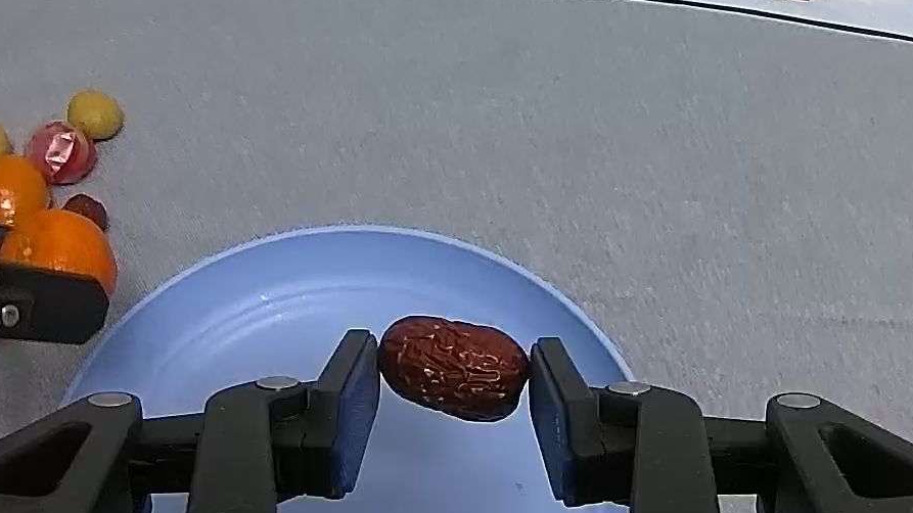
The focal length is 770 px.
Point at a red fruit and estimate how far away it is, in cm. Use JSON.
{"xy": [61, 150], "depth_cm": 32.0}
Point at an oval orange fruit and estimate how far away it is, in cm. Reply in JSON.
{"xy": [55, 238], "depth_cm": 19.1}
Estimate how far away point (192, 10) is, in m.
0.423
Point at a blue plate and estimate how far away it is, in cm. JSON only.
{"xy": [448, 492], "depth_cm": 23.6}
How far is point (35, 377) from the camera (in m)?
0.259
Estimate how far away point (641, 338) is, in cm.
27.8
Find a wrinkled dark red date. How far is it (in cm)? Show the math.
Pixel: (470, 372)
Endpoints: (437, 409), (466, 323)
Apparent span = √((466 − 437)² + (409 − 323)²) = 91 px
Real span ≈ 1.7 cm
Distance from the camera = focal length × real span ÷ apparent span = 770 × 1.7 ÷ 91 = 14.4 cm
